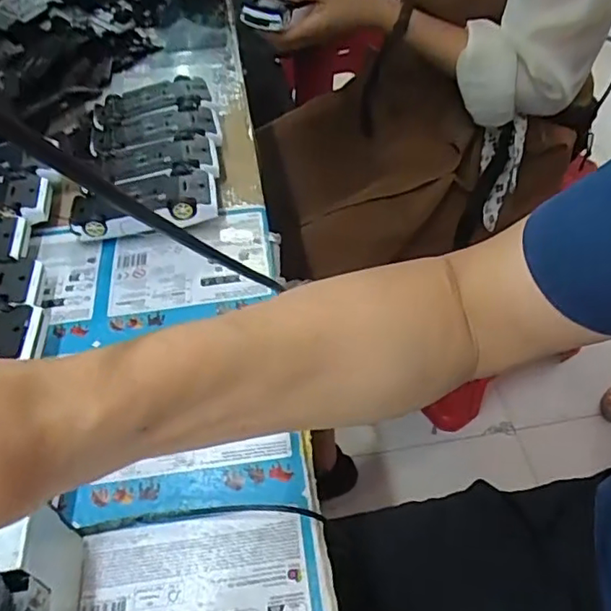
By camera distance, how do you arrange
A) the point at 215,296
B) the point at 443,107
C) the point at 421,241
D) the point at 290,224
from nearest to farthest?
the point at 215,296 < the point at 443,107 < the point at 421,241 < the point at 290,224

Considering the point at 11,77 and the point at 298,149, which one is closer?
the point at 11,77

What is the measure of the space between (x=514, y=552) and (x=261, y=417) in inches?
12.96

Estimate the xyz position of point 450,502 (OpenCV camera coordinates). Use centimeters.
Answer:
(13.8, 18.7, 55.0)

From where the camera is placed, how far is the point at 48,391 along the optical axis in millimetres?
171

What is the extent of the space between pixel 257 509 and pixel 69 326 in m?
0.22

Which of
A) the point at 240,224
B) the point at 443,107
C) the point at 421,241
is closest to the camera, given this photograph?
the point at 240,224

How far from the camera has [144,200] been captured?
1.677 feet

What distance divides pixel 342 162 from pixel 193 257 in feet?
1.51

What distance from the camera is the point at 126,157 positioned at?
22.20 inches

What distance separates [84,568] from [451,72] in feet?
2.11

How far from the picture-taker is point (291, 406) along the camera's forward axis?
0.26 m

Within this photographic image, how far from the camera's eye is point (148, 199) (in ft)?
1.68

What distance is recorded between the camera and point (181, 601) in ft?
1.08

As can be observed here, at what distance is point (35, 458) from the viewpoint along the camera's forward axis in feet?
0.51

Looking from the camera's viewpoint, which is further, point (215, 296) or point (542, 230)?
point (215, 296)

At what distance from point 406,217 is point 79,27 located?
0.51 meters

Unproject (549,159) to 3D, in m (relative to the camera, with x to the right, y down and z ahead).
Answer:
(0.335, -0.199, 0.792)

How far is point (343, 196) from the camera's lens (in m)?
0.93

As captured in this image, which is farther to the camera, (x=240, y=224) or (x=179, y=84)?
(x=179, y=84)

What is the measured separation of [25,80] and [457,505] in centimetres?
66.7

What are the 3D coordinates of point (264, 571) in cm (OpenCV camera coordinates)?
(-2.4, 15.6, 33.9)

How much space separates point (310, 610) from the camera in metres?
0.33
